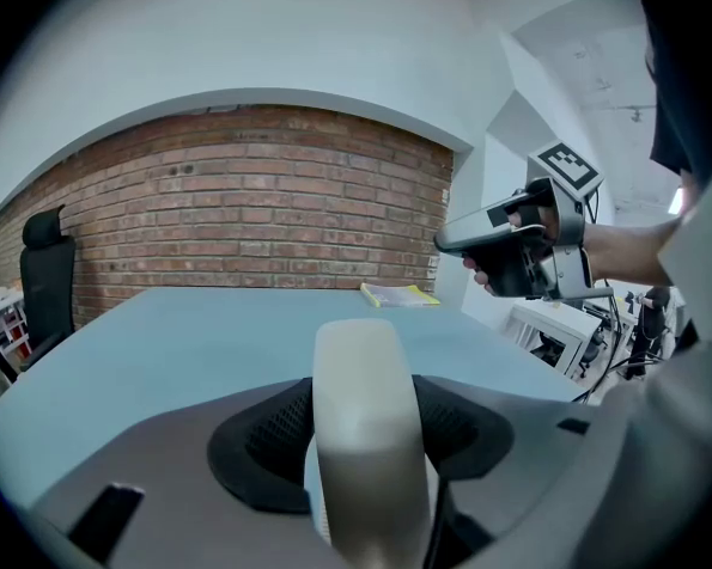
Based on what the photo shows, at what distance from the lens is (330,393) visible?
0.255 ft

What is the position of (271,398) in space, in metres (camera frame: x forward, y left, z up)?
(0.061, 0.034, -0.046)

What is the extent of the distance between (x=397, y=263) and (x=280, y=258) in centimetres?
47.6

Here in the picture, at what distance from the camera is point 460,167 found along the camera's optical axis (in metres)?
0.661

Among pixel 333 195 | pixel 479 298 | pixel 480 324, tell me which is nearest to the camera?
pixel 480 324

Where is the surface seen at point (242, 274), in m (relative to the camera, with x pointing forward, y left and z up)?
(0.613, 0.423, 0.040)

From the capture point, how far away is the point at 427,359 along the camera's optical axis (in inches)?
13.52

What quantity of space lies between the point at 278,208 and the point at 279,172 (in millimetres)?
129

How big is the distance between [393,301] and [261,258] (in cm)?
49.9

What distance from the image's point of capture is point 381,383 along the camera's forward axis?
3.09 inches

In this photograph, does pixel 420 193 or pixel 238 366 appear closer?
pixel 238 366

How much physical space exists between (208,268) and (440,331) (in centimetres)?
81.4

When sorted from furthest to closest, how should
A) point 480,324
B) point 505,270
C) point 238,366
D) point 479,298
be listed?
point 479,298, point 480,324, point 238,366, point 505,270

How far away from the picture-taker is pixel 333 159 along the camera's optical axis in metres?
0.587

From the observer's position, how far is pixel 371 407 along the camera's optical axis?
7.1cm

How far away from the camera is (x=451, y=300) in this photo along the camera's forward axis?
736mm

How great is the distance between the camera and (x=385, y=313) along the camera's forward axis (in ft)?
1.778

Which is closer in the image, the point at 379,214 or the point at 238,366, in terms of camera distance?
the point at 238,366

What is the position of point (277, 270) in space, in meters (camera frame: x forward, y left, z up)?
(0.645, 0.295, 0.052)

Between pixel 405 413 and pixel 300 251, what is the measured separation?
64.8 centimetres

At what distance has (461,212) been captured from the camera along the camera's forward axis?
0.681m

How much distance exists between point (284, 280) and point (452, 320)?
2.010ft
